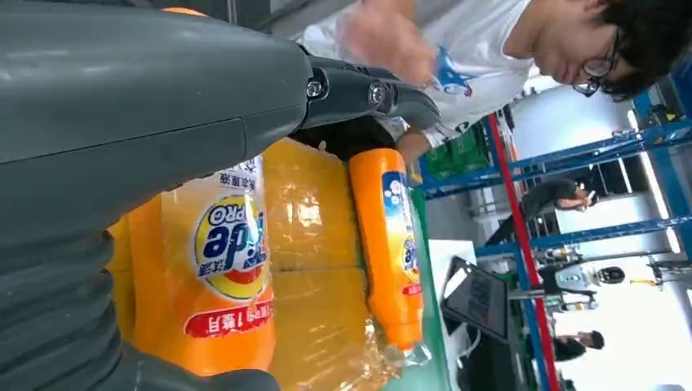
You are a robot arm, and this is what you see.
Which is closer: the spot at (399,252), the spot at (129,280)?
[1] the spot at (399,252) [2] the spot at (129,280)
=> 2
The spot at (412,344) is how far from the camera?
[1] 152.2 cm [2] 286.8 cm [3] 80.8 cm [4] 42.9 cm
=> 4
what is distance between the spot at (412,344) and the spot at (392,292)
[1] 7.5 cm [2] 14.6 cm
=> 1
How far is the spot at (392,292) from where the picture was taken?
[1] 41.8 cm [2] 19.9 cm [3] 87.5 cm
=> 1
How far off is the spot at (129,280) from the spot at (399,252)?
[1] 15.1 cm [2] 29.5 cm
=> 2
